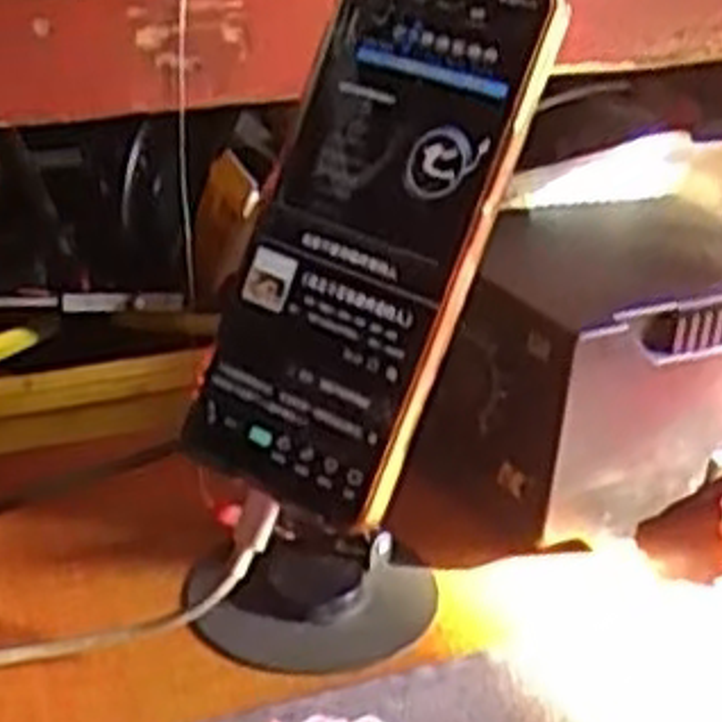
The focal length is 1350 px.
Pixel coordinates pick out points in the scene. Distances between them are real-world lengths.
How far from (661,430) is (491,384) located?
6.1 centimetres

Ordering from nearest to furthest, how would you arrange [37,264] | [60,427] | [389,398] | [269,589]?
[389,398] < [269,589] < [60,427] < [37,264]

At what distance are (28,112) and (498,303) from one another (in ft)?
0.588

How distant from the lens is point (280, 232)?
1.353ft

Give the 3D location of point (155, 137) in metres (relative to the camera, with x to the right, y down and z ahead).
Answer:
(-0.089, -0.096, 0.587)

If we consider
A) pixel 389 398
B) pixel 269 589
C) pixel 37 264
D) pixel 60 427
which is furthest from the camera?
pixel 37 264

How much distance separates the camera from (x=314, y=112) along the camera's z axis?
0.427m

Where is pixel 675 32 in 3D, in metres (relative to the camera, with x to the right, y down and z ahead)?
(0.133, -0.139, 0.575)

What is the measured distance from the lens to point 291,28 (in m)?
0.524

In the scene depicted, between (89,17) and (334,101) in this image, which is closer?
(334,101)

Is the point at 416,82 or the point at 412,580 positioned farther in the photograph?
the point at 412,580

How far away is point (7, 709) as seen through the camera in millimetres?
409

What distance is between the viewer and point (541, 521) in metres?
0.458

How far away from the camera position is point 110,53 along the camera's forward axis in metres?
0.487

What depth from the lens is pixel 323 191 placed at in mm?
407

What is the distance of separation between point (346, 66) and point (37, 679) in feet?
0.695

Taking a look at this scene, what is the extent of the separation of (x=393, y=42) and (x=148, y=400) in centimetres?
22.2

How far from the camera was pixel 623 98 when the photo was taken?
36.09 inches

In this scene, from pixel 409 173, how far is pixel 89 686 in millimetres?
185

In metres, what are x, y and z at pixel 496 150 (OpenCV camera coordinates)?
(0.037, -0.058, 0.374)

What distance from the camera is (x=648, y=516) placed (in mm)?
484

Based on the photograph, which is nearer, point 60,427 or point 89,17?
point 89,17

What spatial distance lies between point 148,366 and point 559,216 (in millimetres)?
182
